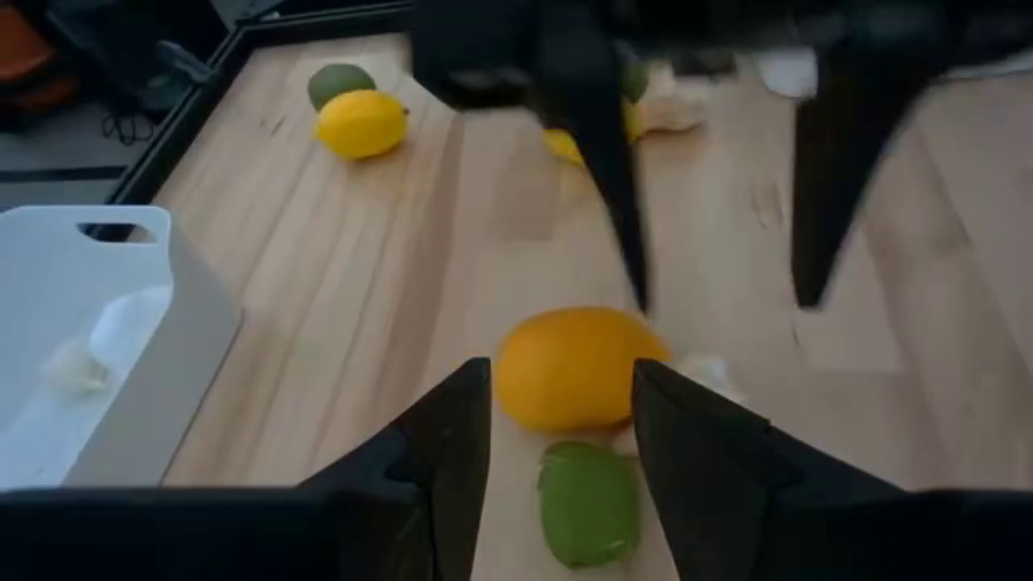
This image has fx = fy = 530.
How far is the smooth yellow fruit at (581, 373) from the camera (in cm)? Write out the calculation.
Physical span ≈ 5.3 cm
Edges: (577, 309), (585, 427)
Apparent span = √((585 − 577)² + (427 − 309)²) = 118 px
Distance = focal length × physical span ÷ apparent span = 530 × 5.3 ÷ 118 = 23.8 cm
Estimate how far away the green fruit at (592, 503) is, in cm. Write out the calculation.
Physical span ≈ 3.9 cm
Edges: (541, 508), (636, 499)
Apparent span = √((636 − 541)² + (508 − 499)²) = 95 px
Distance = focal length × physical span ÷ apparent span = 530 × 3.9 ÷ 95 = 21.8 cm
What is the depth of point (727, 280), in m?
0.296
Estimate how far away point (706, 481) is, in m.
0.074
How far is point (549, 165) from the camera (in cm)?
37.2
